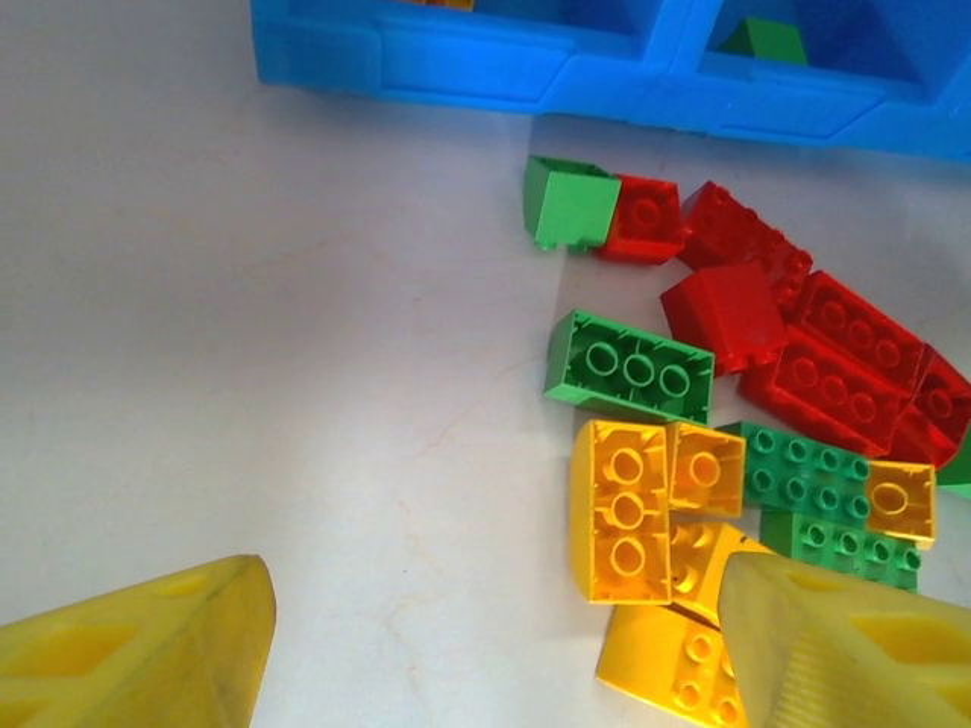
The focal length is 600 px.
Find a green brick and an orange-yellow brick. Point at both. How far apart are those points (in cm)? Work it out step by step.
Green brick: at (612, 367), depth ≈ 23.0 cm
Orange-yellow brick: at (662, 655), depth ≈ 21.0 cm
Gap in the image plane ≈ 10.3 cm
Depth gap = 23.0 - 21.0 = 2.0 cm
Straight-line distance = √(gap in the image plane² + depth gap²) = √(10.3² + 2.0²) = 10.5 cm
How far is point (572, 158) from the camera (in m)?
0.28
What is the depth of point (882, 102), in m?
0.27
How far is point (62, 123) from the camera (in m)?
0.22
